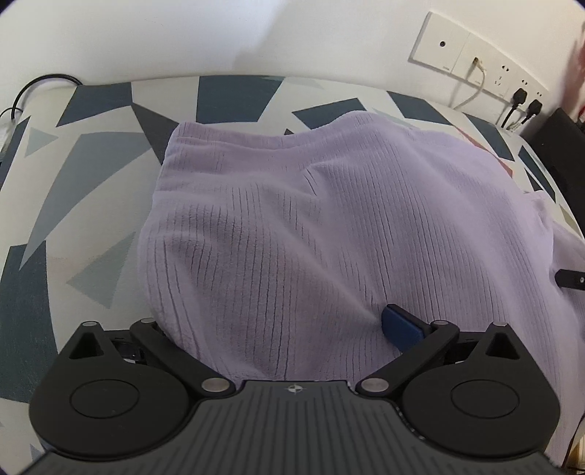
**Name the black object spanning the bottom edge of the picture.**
A robot gripper

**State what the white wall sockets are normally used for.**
Plugging in electrical devices

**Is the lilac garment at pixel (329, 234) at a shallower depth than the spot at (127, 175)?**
yes

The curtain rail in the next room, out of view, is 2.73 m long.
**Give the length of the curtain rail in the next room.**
2.73 m

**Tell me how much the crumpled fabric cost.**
The photo can't show what the fabric cost.

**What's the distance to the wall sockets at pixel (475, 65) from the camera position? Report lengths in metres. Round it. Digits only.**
0.31

